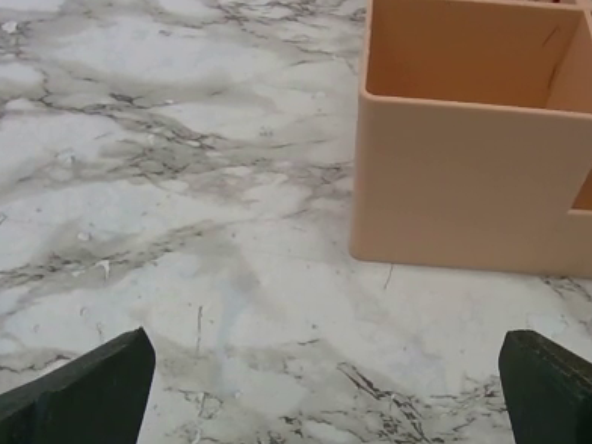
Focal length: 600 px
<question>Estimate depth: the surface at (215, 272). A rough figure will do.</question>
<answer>Close to 26 cm.</answer>
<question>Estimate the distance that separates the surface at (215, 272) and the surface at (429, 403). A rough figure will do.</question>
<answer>10 cm</answer>
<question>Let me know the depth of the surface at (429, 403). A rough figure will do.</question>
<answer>22 cm or so.</answer>
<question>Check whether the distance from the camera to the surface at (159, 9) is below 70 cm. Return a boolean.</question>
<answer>True</answer>
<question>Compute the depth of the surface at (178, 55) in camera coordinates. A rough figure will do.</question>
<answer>About 36 cm from the camera.</answer>
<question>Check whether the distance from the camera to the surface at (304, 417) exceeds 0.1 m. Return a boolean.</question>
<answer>True</answer>
